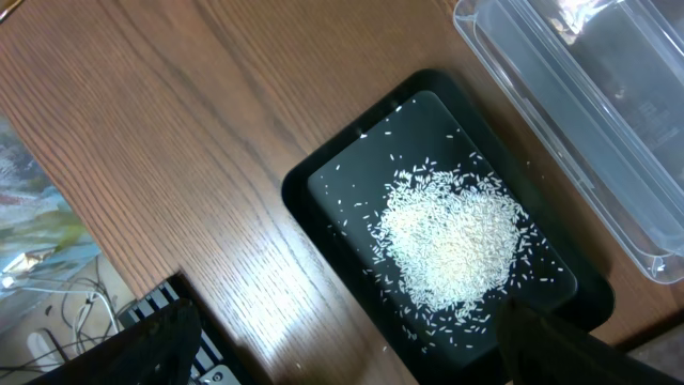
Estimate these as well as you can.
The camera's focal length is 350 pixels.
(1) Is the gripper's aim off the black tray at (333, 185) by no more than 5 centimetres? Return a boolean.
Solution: false
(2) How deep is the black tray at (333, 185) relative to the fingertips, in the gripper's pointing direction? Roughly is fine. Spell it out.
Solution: twenty-five centimetres
